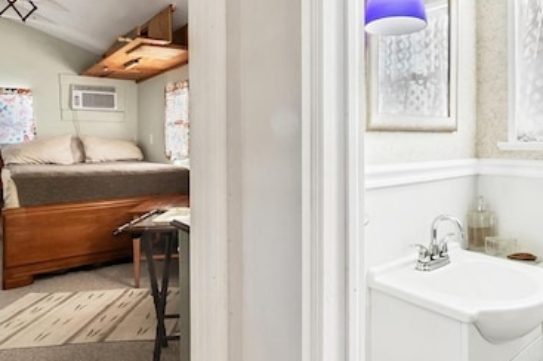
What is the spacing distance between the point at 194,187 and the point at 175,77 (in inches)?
185

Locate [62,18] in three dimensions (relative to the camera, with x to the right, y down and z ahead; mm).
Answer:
(-2459, -1981, 5262)

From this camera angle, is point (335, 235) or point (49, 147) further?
point (49, 147)

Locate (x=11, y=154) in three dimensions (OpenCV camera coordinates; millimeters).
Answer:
(-2943, -338, 5318)

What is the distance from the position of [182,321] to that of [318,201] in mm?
937

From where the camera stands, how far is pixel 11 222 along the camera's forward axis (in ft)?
12.1

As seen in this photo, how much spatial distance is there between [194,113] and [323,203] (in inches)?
16.8

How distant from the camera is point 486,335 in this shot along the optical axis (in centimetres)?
113

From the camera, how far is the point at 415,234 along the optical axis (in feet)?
5.22

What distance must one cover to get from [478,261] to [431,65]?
2.69ft

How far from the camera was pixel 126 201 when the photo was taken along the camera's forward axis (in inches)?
162

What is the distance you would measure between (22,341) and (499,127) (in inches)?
115

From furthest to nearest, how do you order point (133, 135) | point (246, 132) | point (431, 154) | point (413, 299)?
point (133, 135) → point (431, 154) → point (413, 299) → point (246, 132)

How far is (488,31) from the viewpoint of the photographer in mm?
1731

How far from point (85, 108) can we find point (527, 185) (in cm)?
624

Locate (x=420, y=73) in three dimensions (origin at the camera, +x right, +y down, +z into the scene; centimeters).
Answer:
(61, -44, 156)

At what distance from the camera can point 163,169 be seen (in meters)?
4.39

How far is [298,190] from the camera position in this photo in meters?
0.71

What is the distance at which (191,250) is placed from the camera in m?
1.02

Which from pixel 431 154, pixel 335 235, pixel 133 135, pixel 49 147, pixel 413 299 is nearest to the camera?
pixel 335 235

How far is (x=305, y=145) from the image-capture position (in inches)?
26.9

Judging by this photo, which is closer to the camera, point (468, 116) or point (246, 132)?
point (246, 132)

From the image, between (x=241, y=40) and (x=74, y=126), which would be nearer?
(x=241, y=40)
